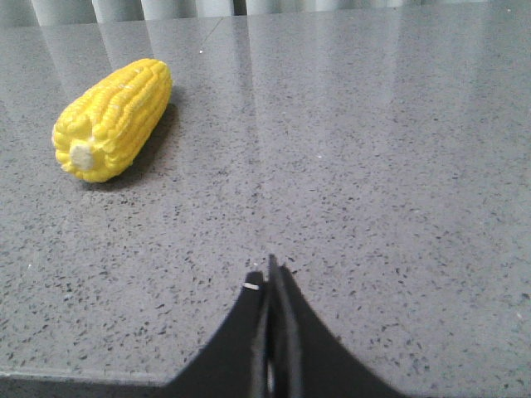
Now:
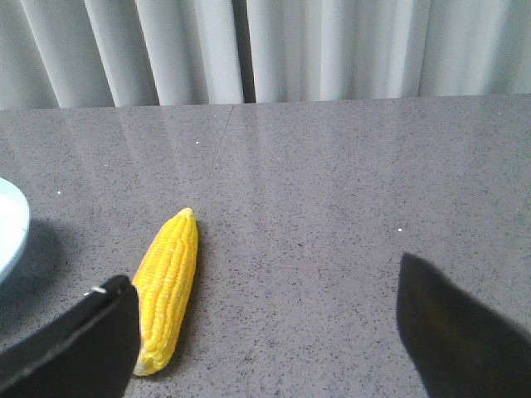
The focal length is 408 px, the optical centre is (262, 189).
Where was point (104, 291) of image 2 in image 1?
on the gripper
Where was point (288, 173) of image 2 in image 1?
[278, 54]
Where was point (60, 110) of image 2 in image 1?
[40, 27]
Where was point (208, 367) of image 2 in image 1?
[175, 180]
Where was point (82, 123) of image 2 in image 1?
[60, 33]
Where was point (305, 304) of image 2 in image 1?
[292, 134]
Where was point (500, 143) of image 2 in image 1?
[511, 26]
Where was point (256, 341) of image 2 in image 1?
[233, 160]
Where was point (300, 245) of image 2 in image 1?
[289, 97]
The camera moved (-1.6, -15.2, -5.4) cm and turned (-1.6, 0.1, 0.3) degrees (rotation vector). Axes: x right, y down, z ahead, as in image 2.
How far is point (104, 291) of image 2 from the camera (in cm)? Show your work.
Match in image 1: it moves with the camera, so can't triangulate
Depth: about 10.1 cm
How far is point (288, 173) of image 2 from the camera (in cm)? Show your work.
Match in image 1: (278, 54)
Lens distortion: small
Without the rotation = (278, 54) rotated by (1.6, -0.1, -0.3) degrees = (277, 41)
Disparity in y = 41 - 173 = -132 px
Pixels from centre = 41 - 189 = -148 px
Depth = (focal length * move down - pixels from centre * move ahead) / disparity = (408 * (-15.2) - (-148) * (-5.4)) / (-132) = (-6201.6 - 799.2) / (-132) = -7000.8 / (-132) = 53.0 cm
